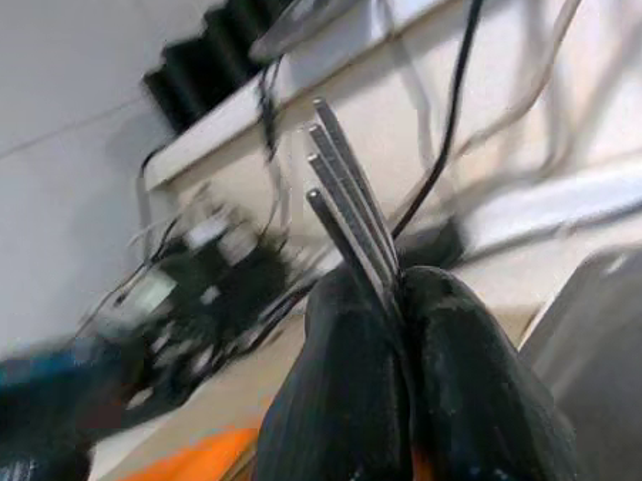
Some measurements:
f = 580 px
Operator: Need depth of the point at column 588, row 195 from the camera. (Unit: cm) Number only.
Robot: 44.0
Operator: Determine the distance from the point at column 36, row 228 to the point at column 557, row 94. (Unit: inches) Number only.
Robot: 27.9
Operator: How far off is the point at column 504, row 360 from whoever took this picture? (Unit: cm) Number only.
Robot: 6.6
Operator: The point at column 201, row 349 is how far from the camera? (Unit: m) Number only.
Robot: 0.635
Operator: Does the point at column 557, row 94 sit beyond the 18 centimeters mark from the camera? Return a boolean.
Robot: true
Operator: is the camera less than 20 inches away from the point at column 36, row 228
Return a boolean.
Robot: false
